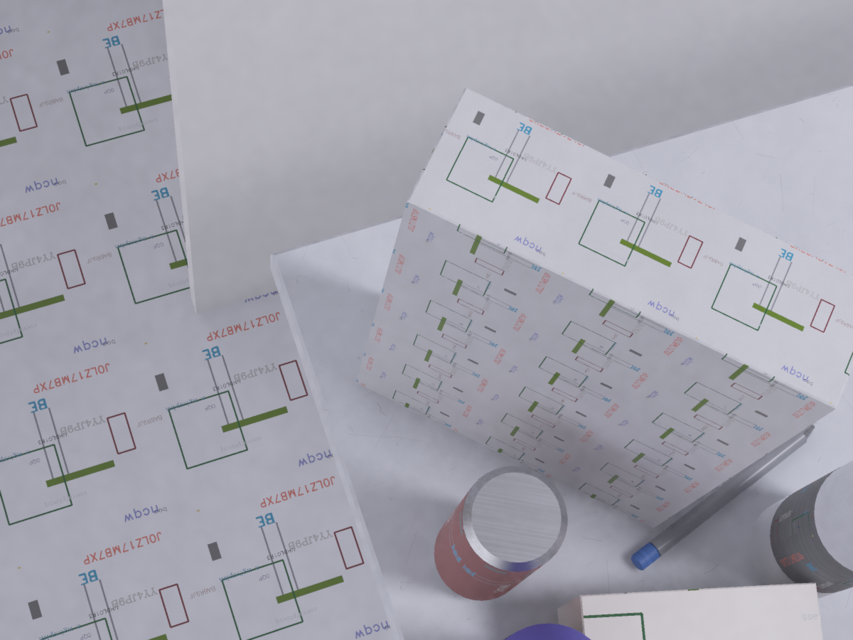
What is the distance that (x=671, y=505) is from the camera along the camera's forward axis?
0.909 metres

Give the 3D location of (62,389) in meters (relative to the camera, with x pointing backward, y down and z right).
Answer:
(-1.658, 0.069, -0.362)

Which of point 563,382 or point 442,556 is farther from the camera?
point 442,556

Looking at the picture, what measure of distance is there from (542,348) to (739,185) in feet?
1.041

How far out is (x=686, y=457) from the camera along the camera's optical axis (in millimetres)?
820

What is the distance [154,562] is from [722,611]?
84.5cm

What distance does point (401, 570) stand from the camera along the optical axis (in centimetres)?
94.7

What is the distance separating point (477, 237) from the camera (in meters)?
0.679

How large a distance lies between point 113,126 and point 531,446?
0.938m

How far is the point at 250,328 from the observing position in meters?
1.695

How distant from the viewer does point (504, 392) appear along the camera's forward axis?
0.858m

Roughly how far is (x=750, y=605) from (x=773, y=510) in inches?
2.93

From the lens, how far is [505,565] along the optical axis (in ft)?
2.695

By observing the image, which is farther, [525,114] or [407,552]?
[525,114]

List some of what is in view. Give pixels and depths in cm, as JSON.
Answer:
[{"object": "can", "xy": [500, 532], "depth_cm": 82.4}]

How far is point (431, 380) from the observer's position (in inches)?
35.39

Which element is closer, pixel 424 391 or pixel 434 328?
pixel 434 328

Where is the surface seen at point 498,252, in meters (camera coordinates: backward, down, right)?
(-0.684, -0.028, 0.030)
